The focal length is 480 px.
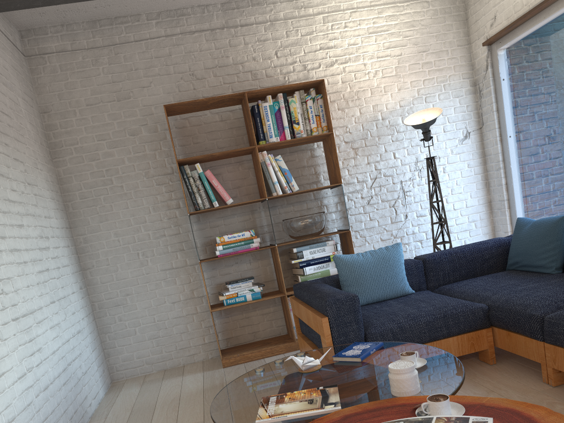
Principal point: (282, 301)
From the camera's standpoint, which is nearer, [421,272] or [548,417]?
[548,417]

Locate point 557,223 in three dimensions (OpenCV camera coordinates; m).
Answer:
(1.84, -0.52, 3.22)

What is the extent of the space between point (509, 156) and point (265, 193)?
90.0 inches

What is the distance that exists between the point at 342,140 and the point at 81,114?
228 cm

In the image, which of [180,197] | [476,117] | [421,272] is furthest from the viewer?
[476,117]

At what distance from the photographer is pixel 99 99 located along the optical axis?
405 centimetres

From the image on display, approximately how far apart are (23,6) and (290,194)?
2313 millimetres

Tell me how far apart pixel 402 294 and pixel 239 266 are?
1605 mm

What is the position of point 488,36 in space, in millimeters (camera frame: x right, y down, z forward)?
(1827, -2336, 4242)

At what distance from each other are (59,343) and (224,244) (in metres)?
1.51

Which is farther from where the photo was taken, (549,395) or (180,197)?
(180,197)

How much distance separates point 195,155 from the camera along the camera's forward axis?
424cm

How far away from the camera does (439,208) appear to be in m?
4.36

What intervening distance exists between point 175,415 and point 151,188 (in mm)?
2062

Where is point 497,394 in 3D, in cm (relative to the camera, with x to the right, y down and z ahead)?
(115, 50, 256)

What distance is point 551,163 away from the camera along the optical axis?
398 cm

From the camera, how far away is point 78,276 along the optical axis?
4.03m

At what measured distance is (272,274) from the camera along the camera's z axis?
4.49 meters

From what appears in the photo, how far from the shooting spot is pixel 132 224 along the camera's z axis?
4.23 metres

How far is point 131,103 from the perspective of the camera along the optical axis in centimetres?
410

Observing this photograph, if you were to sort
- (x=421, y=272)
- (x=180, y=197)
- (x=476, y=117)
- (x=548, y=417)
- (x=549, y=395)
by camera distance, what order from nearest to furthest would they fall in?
1. (x=548, y=417)
2. (x=549, y=395)
3. (x=421, y=272)
4. (x=180, y=197)
5. (x=476, y=117)

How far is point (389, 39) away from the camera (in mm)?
4385

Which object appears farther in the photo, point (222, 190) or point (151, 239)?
point (151, 239)
